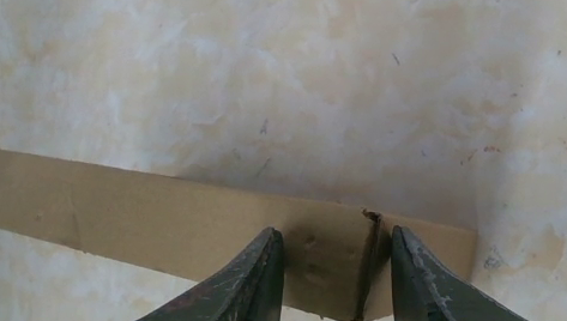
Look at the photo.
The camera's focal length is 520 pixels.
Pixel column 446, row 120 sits 0.26 m from the camera.
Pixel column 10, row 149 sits 0.46 m from the camera.
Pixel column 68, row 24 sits 0.43 m from the camera.
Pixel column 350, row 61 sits 0.29 m from the camera.
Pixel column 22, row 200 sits 0.21 m from the camera.
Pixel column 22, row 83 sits 0.46 m from the camera.
